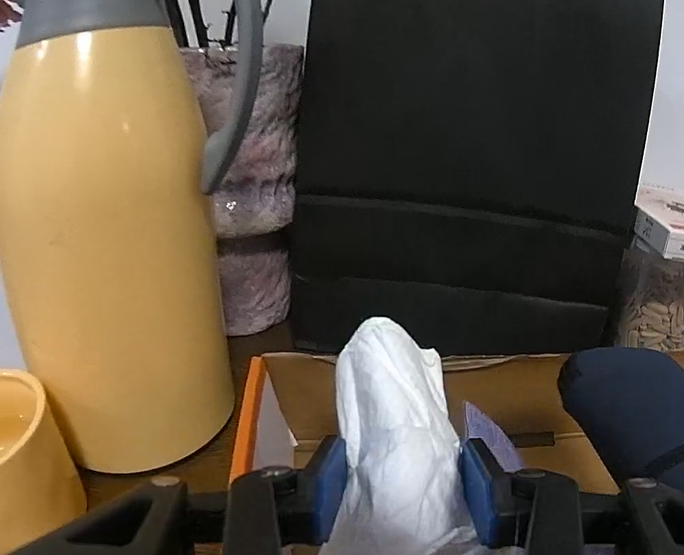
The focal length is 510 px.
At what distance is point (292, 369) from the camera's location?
0.283 metres

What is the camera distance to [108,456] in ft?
0.888

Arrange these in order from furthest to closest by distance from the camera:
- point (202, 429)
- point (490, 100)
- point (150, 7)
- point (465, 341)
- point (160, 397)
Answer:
point (465, 341) > point (490, 100) > point (202, 429) > point (160, 397) > point (150, 7)

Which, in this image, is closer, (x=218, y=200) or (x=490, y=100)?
(x=490, y=100)

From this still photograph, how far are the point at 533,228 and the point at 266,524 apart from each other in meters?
0.331

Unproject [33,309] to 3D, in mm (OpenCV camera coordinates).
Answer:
(-169, 13, 240)

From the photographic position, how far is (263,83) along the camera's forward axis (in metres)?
0.352

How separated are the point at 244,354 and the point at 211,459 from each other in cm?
12.1

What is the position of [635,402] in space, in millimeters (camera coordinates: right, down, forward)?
(109, 45, 162)

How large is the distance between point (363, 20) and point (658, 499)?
342 millimetres

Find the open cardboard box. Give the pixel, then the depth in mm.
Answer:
[540, 382], 293 mm

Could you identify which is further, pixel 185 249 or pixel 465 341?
pixel 465 341

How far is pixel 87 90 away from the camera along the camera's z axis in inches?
8.48

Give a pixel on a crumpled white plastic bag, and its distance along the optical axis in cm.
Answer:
(396,417), 14.4 cm

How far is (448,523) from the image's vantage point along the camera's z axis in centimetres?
12.2

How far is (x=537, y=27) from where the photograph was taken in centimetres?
30.8

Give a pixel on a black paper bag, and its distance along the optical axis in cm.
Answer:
(472, 144), 34.9 cm

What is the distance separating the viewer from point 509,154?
34.5cm

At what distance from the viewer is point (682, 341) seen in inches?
14.20

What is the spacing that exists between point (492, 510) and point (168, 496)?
0.066m
